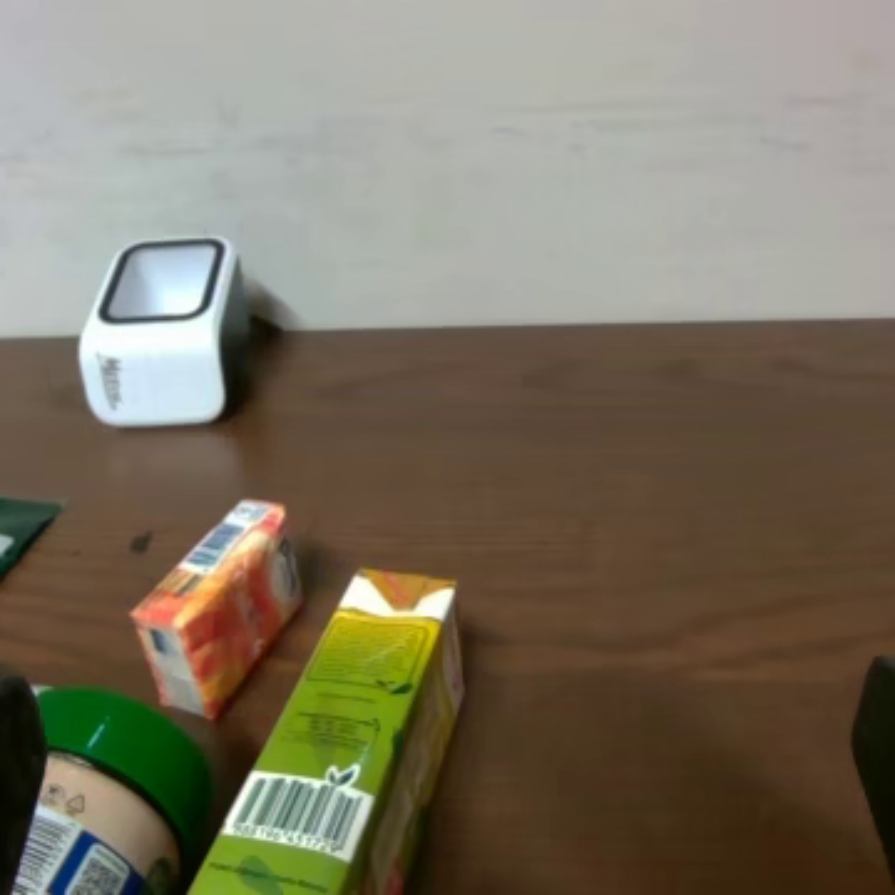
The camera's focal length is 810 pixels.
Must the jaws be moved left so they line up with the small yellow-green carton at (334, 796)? yes
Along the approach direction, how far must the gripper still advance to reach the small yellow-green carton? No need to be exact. about 8 centimeters
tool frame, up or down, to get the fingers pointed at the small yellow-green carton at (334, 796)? down
